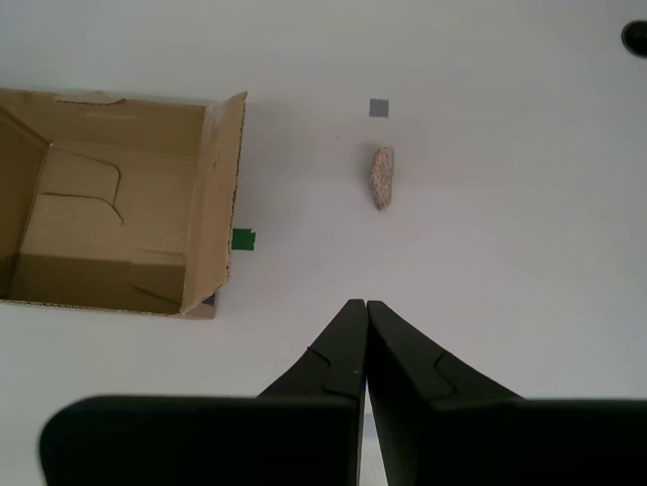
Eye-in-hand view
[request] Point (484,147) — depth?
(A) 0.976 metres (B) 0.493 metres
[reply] (B) 0.493 metres
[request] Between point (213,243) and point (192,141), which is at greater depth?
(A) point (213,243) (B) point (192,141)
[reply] (B) point (192,141)
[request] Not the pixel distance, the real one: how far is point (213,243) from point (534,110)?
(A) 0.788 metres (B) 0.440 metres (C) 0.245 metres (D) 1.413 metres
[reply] (B) 0.440 metres
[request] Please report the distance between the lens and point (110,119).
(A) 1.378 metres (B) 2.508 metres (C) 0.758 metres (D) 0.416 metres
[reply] (D) 0.416 metres
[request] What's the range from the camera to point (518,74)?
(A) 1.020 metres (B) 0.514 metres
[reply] (B) 0.514 metres
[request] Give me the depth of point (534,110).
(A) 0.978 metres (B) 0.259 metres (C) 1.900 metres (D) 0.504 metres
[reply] (D) 0.504 metres
